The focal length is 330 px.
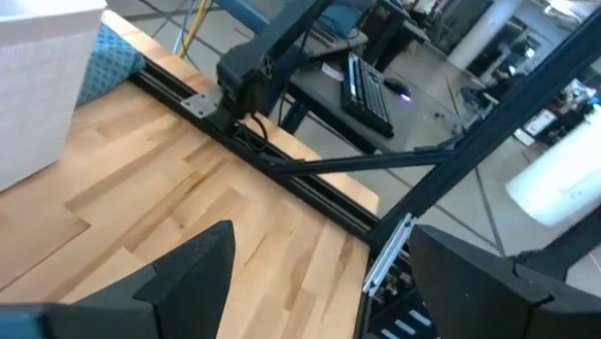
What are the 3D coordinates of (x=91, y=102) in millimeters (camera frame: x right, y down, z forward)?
(-340, -109, 531)

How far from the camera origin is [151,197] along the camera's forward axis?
46.6 cm

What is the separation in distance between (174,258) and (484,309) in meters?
0.069

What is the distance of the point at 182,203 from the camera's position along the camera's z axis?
488 mm

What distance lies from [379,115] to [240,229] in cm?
47.7

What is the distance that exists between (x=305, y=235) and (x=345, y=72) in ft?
1.886

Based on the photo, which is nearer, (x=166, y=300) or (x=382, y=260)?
(x=166, y=300)

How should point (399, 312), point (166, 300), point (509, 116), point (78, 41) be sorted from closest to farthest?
point (166, 300) < point (78, 41) < point (509, 116) < point (399, 312)

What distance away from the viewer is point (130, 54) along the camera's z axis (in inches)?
23.37

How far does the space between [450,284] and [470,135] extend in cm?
44.5

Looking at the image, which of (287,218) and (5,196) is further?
(287,218)

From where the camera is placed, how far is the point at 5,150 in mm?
311

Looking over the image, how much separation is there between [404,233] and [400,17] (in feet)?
8.724

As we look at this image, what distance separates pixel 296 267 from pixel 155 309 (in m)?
0.484

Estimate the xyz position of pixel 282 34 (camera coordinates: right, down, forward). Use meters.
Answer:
(-0.030, -0.222, 0.553)

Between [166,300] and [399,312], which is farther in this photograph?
[399,312]

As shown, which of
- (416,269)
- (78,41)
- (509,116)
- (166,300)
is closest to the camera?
(166,300)

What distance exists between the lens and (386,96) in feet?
3.477

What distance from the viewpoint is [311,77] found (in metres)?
0.875

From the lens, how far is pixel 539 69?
415 mm

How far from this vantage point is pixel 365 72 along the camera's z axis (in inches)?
40.36

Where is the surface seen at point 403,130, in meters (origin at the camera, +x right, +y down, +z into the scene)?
(0.284, -0.107, 0.928)

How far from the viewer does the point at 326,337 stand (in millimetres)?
457
